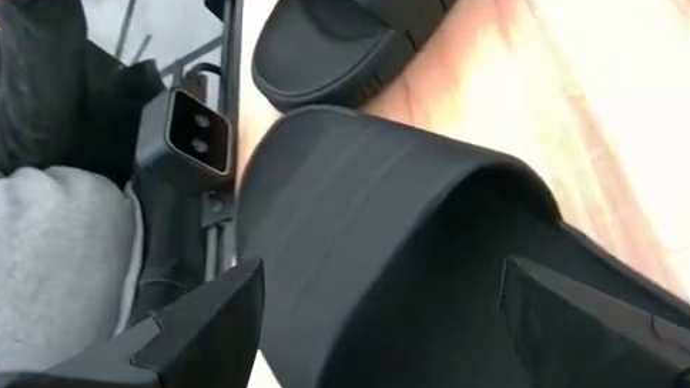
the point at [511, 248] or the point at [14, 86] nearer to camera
the point at [511, 248]
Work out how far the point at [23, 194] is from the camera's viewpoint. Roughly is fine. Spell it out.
four hundred ninety-two millimetres
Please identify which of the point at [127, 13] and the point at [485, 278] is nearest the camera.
the point at [485, 278]
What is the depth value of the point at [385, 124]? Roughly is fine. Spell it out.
one hundred seventy-two millimetres
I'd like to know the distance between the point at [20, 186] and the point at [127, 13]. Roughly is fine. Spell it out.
two thousand three hundred sixty-one millimetres
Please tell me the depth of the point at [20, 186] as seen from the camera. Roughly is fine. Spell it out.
five hundred two millimetres
